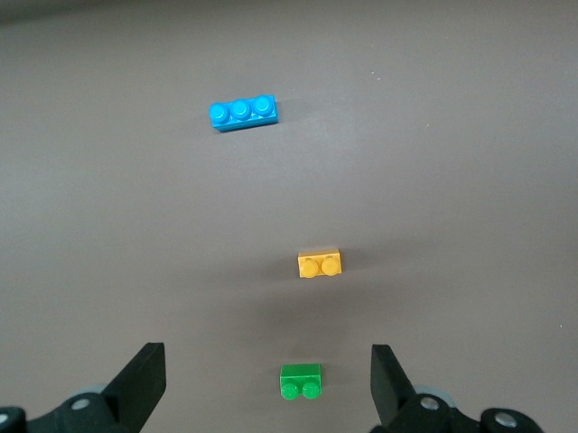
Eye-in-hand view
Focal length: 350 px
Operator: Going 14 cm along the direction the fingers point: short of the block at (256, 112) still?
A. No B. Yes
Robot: B
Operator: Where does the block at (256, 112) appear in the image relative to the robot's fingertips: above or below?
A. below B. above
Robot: B
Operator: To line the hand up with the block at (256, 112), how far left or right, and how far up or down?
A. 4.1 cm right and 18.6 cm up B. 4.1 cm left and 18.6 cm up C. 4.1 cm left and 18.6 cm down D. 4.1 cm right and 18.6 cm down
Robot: B
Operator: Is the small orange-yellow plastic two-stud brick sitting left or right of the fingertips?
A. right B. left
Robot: A
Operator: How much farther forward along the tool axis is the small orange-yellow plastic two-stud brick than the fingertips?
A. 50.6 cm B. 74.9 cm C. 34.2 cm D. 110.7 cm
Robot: C
